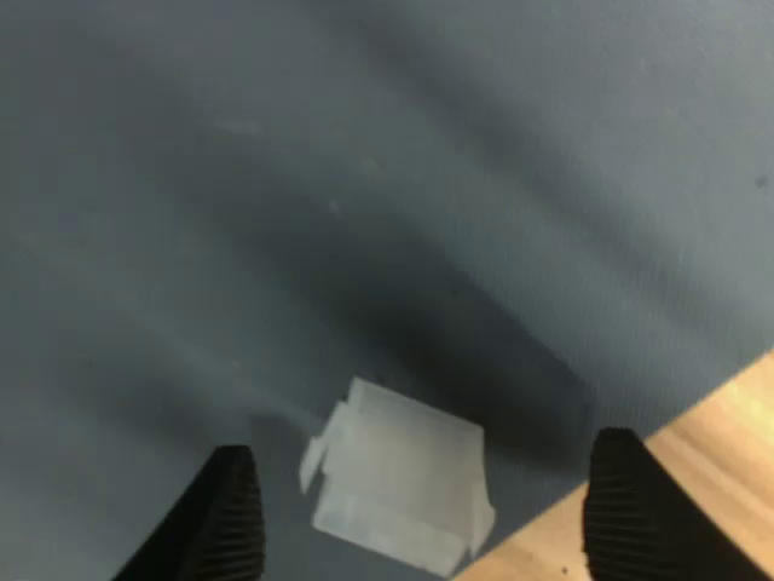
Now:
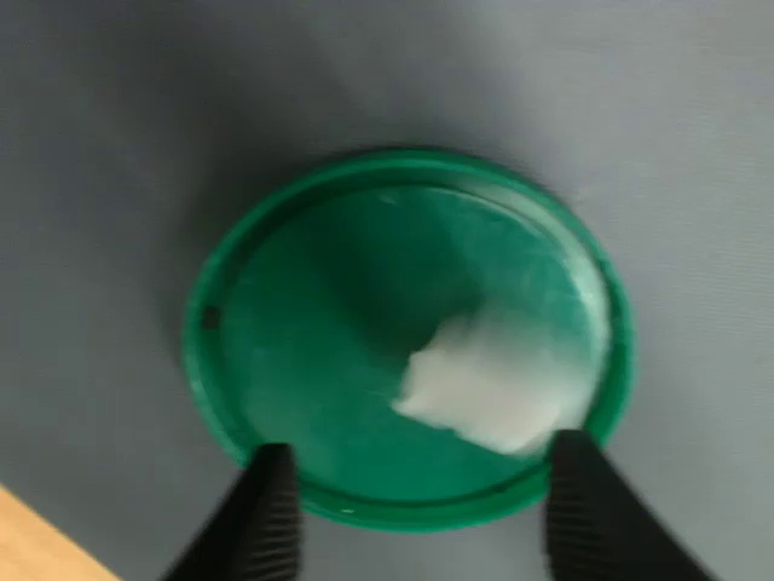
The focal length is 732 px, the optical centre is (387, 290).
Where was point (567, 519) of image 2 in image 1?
on the gripper
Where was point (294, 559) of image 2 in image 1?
on the gripper
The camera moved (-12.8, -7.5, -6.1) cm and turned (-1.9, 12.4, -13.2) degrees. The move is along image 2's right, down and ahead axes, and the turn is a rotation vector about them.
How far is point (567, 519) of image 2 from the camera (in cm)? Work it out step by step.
Match in image 1: it moves with the camera, so can't triangulate
Depth ~ 10.6 cm
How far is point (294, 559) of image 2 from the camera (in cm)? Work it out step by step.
Match in image 1: it moves with the camera, so can't triangulate
Depth ~ 11.7 cm
